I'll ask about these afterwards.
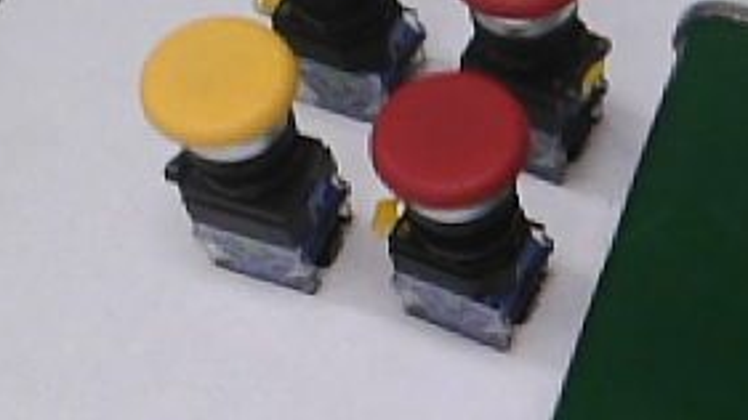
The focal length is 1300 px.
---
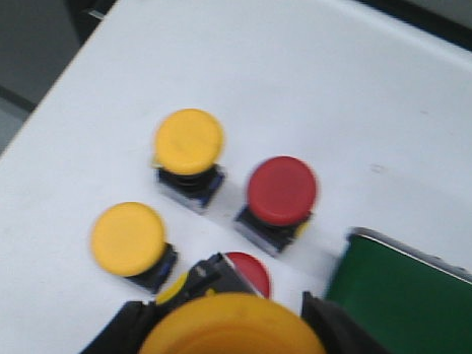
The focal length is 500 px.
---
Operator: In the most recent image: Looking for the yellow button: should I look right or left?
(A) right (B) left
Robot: (B) left
